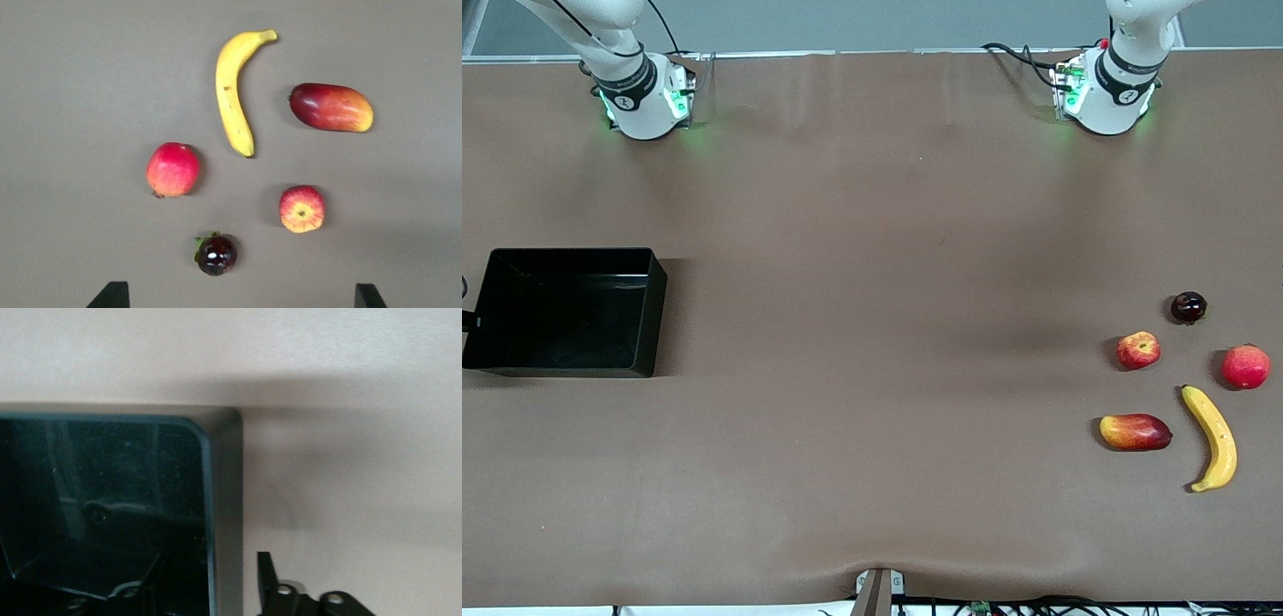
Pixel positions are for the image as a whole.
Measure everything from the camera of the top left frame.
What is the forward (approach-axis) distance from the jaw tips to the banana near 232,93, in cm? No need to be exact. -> About 40 cm along the axis.
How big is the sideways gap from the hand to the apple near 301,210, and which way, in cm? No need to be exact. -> 6 cm right.
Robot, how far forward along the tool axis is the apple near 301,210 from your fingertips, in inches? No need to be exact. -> 14 in ahead.
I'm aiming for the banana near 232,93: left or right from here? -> I'd say left.
